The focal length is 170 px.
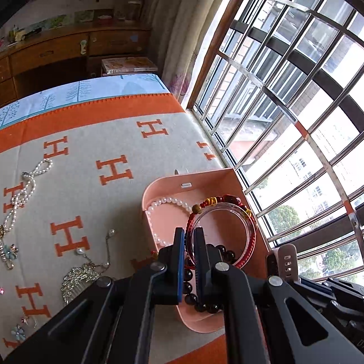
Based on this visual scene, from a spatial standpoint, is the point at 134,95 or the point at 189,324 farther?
the point at 134,95

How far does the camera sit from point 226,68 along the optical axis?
648 millimetres

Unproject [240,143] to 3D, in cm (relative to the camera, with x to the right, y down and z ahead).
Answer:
(25.9, -17.6, 72.4)

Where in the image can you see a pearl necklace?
(27, 190)

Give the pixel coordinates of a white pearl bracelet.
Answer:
[169,201]

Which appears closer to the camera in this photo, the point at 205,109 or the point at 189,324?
the point at 189,324

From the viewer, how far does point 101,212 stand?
0.648ft

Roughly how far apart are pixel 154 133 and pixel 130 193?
0.125 meters

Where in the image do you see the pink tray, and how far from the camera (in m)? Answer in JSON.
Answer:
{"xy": [164, 184], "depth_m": 0.201}

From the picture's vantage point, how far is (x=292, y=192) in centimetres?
50.5

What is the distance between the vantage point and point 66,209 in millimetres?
184

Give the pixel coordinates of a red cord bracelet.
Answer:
(225, 224)

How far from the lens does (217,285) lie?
7.0 cm

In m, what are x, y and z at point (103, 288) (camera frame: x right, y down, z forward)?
(-0.035, 0.046, 0.059)

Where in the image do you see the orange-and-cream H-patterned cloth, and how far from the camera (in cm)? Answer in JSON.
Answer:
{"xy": [108, 139], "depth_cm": 25.8}

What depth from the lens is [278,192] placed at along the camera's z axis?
57.7 centimetres

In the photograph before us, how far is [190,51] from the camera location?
0.498 metres

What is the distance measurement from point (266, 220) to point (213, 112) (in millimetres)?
604

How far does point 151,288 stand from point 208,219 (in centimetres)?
17.3

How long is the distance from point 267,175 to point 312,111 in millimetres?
298

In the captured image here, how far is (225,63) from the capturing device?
669 millimetres

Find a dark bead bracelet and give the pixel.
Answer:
(200, 302)

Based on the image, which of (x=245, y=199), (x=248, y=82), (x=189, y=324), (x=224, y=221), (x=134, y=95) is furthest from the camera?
(x=248, y=82)
